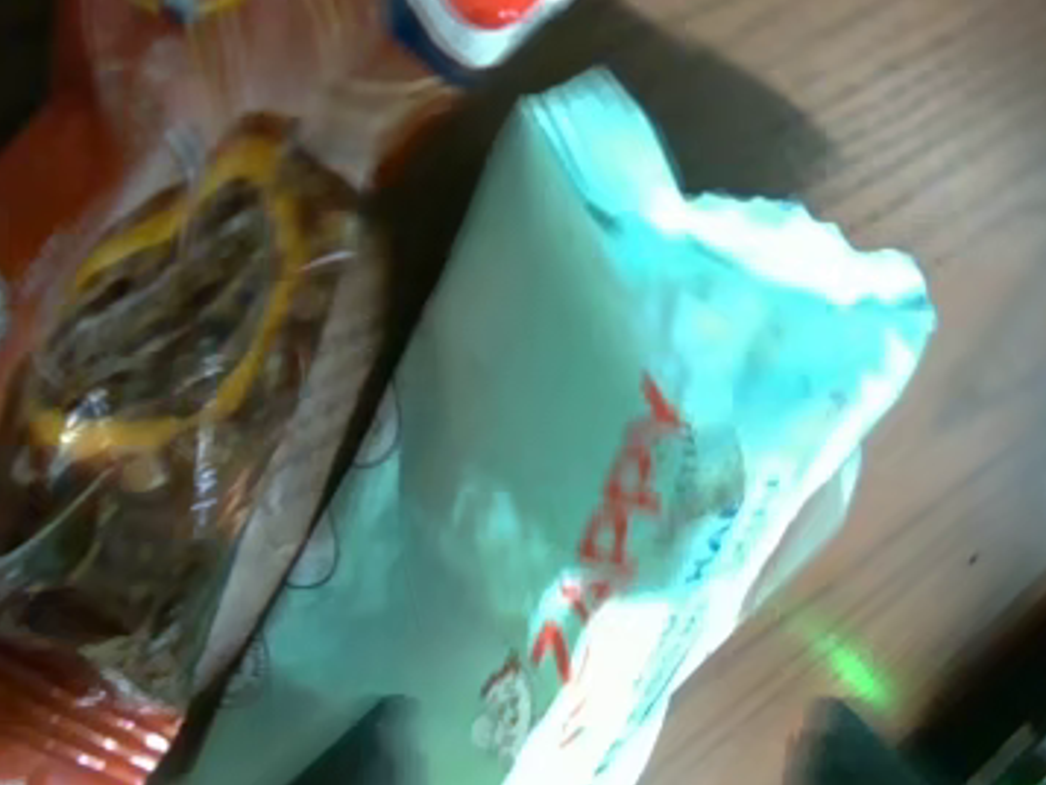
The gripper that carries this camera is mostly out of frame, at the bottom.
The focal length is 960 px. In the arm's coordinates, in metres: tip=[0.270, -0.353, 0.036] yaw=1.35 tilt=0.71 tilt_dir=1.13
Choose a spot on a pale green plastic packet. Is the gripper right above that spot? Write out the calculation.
Pale green plastic packet: at (666, 347)
Going straight down, the gripper lands at: (455, 608)
Gap right in the picture ≈ 0.020 m
Gap up in the picture ≈ 0.033 m
Picture right, in the arm's axes = (cos(yaw), sin(yaw)) = (cos(1.35), sin(1.35)) = (0.219, 0.976)
Picture up, in the arm's axes = (-sin(yaw), cos(yaw)) = (-0.976, 0.219)
Move = gap right · picture right + gap up · picture up = 0.020 · (0.219, 0.976) + 0.033 · (-0.976, 0.219) = (-0.028, 0.027) m
Goal = tip + move = (0.270, -0.353) + (-0.028, 0.027) = (0.242, -0.326) m
Length of the move = √((-0.028)² + 0.027²) = 0.039 m
Lined up (within 0.02 m)? 0.039 ≥ 0.02, so no
